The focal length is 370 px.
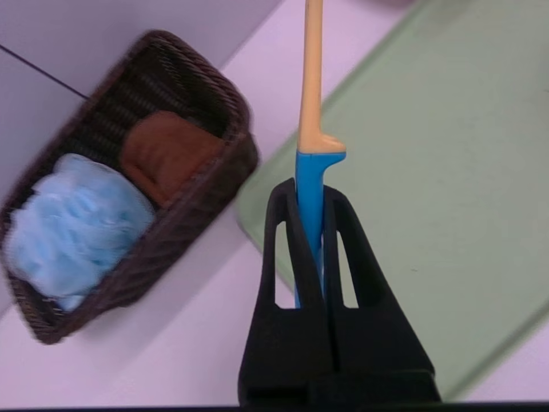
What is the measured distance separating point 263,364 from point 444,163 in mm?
306

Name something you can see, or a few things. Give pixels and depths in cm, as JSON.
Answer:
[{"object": "rolled dark brown towel", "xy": [167, 151], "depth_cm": 37.4}]

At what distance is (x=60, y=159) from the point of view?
41.0 cm

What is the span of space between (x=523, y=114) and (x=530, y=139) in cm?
2.4

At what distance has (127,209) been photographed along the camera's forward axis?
1.190ft

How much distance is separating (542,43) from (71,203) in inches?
17.37

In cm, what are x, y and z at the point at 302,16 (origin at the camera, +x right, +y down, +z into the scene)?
(3.5, -23.3, 45.3)

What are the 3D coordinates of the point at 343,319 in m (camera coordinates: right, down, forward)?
(0.012, 0.020, 0.064)

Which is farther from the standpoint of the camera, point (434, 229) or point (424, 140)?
point (424, 140)

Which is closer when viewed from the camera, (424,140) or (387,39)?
(424,140)

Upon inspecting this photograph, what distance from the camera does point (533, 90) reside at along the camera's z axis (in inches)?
11.85

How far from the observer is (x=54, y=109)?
39.1 centimetres

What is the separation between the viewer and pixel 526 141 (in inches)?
11.50

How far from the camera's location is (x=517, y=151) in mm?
293

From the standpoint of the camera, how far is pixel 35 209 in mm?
347

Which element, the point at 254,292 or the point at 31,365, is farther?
the point at 31,365

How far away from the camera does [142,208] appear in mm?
377

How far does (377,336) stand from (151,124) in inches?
15.07
